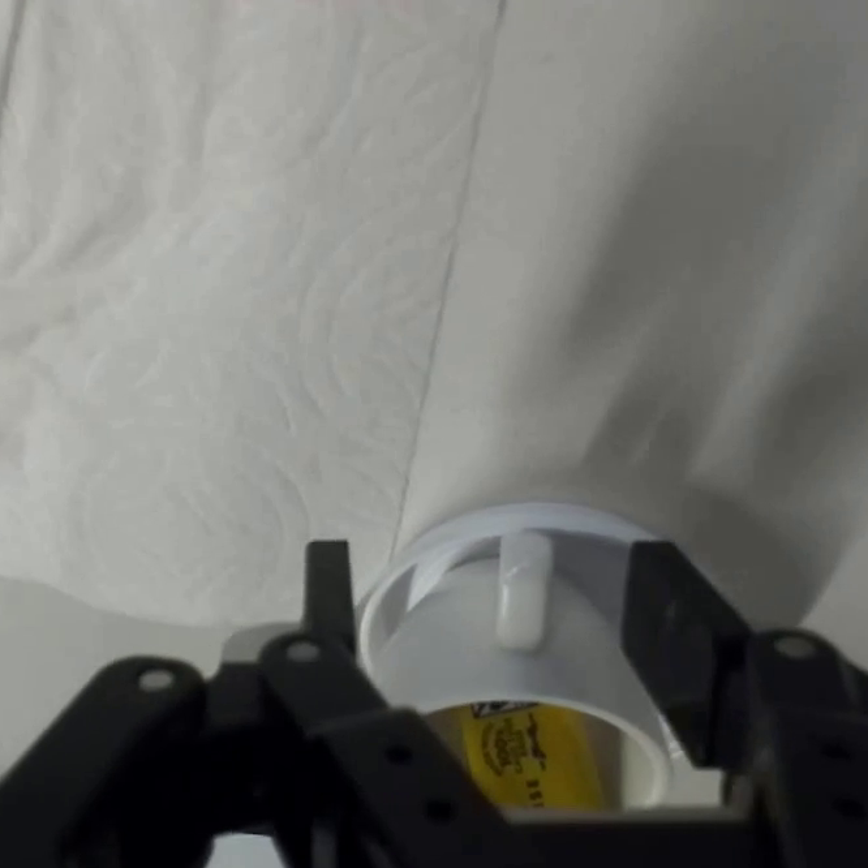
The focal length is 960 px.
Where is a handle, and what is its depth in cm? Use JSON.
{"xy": [521, 592], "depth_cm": 17.9}
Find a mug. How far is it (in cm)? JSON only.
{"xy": [503, 671], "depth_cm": 17.8}
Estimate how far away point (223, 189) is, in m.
0.168
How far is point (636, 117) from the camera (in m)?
0.154
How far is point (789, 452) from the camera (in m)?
0.195
